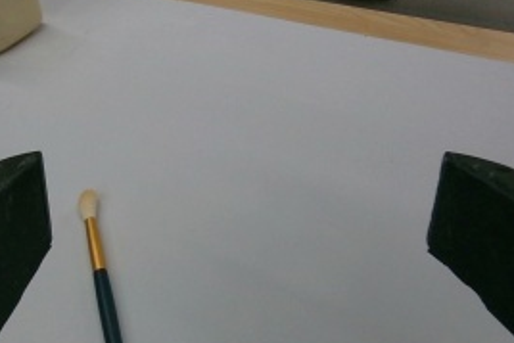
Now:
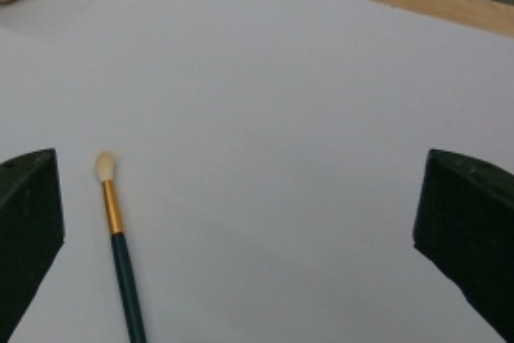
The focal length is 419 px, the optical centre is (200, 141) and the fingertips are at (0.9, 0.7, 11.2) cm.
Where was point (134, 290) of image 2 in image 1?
[116, 325]
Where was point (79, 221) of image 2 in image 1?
[61, 260]
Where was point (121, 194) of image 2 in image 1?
[105, 231]
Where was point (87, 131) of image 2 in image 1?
[70, 170]
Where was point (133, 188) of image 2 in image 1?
[117, 225]
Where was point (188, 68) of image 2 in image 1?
[172, 105]
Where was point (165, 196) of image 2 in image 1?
[149, 230]
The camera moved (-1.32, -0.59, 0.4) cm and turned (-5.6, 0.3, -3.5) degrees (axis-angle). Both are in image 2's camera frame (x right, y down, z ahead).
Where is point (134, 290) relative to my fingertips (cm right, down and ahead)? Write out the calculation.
In image 1: (116, 325)
Lens distortion: small
With the camera's turn undone = (116, 325) rotated by (5.6, -0.3, 3.5) degrees = (107, 273)
Disparity in x = 107 - 134 = -27 px
Pixels from centre = 107 - 200 = -93 px
Depth = (focal length * move right - pixels from centre * move ahead) / disparity = (419 * (-1.32) - (-93) * 0.4) / (-27) = (-553.08 - (-37.2)) / (-27) = -515.88 / (-27) = 19.1 cm
Right of the camera = (x - centre x) * depth / focal length = (134 - 200) * 19.1 / 419 = -3.0 cm
Down from the camera = (y - centre y) * depth / focal length = (290 - 141) * 19.1 / 419 = 6.8 cm
From the fingertips = (right, down, depth) - fingertips = (-3.0, 6.8, 19.1) - (0.9, 0.7, 11.2) = (-3.9, 6.1, 7.9) cm
Is that point where the fingertips would close? no
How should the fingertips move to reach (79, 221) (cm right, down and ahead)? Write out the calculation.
In image 1: (61, 260)
Lens distortion: small
With the camera's turn undone = (61, 260) rotated by (5.6, -0.3, 3.5) degrees = (56, 208)
Disparity in x = 56 - 79 = -23 px
Pixels from centre = 56 - 200 = -144 px
Depth = (focal length * move right - pixels from centre * move ahead) / disparity = (419 * (-1.32) - (-144) * 0.4) / (-23) = (-553.08 - (-57.6)) / (-23) = -495.48 / (-23) = 21.5 cm
Right of the camera = (x - centre x) * depth / focal length = (79 - 200) * 21.5 / 419 = -6.2 cm
Down from the camera = (y - centre y) * depth / focal length = (221 - 141) * 21.5 / 419 = 4.1 cm
From the fingertips = (right, down, depth) - fingertips = (-6.2, 4.1, 21.5) - (0.9, 0.7, 11.2) = (-7.1, 3.4, 10.3) cm
Is that point where the fingertips would close? no
